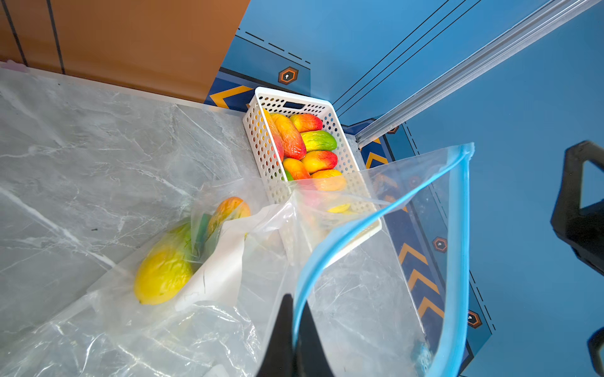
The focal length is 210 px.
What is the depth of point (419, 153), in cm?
69.0
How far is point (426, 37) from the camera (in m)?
0.462
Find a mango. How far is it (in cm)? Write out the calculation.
Location: (294, 148)
Opposite edges: (282, 115), (297, 159)
Size in pixels = √((297 - 282)² + (159 - 115)²) = 46 px
Real size ≈ 10.2 cm
Distance = focal length × real size / size in pixels = 210 × 10.2 / 46 = 46.6 cm
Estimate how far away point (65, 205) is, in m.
0.254
